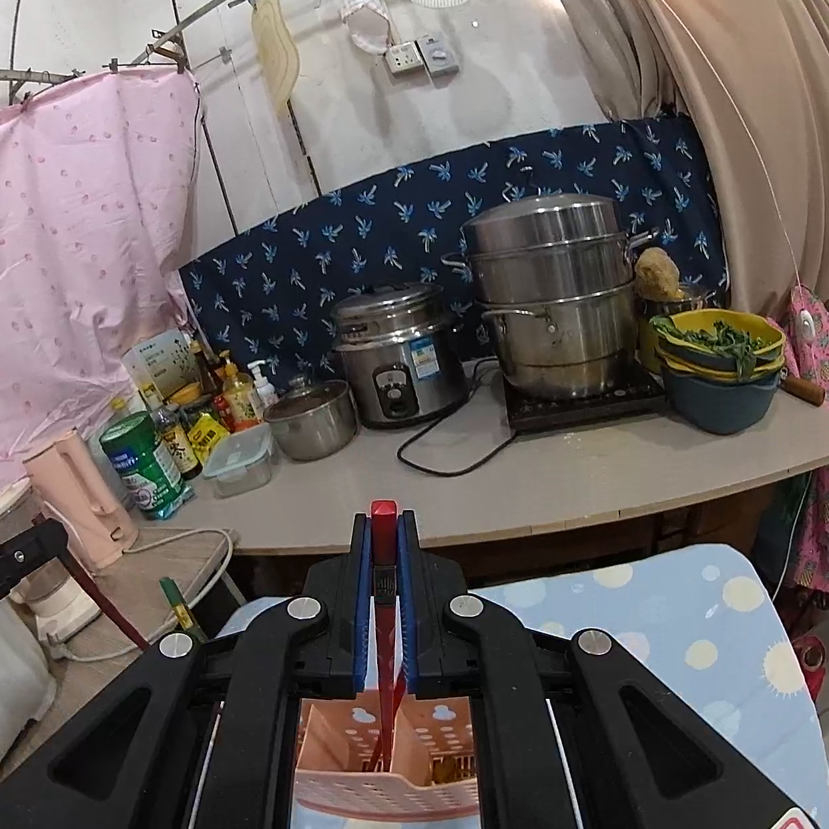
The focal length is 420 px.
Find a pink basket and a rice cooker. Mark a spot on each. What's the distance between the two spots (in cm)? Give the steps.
Pink basket: at (340, 731), depth ≈ 25.8 cm
Rice cooker: at (396, 351), depth ≈ 74.6 cm
Gap across the image ≈ 37.7 cm
Depth gap = 74.6 - 25.8 = 48.8 cm
Distance = √(gap across the image² + depth gap²) = √(37.7² + 48.8²) = 61.7 cm
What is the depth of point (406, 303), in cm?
73.2
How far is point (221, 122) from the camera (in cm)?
92.1
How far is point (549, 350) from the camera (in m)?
0.59
